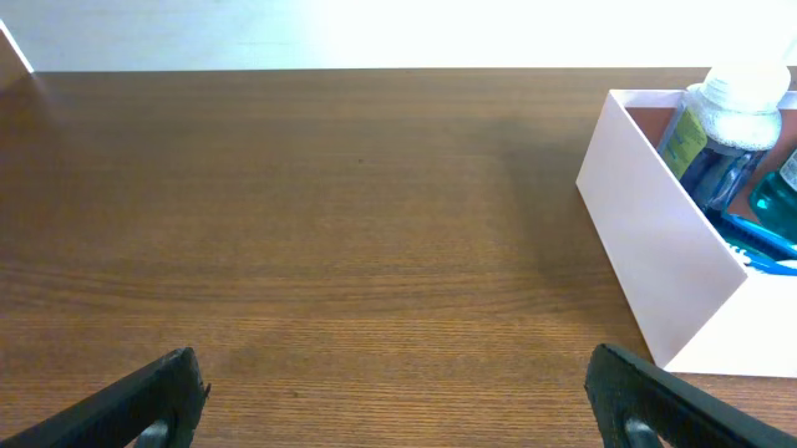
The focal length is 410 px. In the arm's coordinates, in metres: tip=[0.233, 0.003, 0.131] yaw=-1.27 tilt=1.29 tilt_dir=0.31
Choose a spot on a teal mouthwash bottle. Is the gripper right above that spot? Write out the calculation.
Teal mouthwash bottle: pixel (773, 198)
Spot straight below the gripper: below the picture
Offset right in the picture ≈ 0.306 m
Offset up in the picture ≈ 0.215 m
Picture right, in the arm's axes = (cos(yaw), sin(yaw)) = (cos(-1.27), sin(-1.27)) = (0.296, -0.955)
Picture up, in the arm's axes = (-sin(yaw), cos(yaw)) = (0.955, 0.296)
Move = offset right × picture right + offset up × picture up = 0.306 × (0.296, -0.955) + 0.215 × (0.955, 0.296) = (0.296, -0.229) m
Target = tip + move = (0.233, 0.003) + (0.296, -0.229) = (0.529, -0.226) m
Distance to move = √(0.296² + (-0.229)²) = 0.374 m
Lined up (within 0.02 m)? 0.374 ≥ 0.02, so no
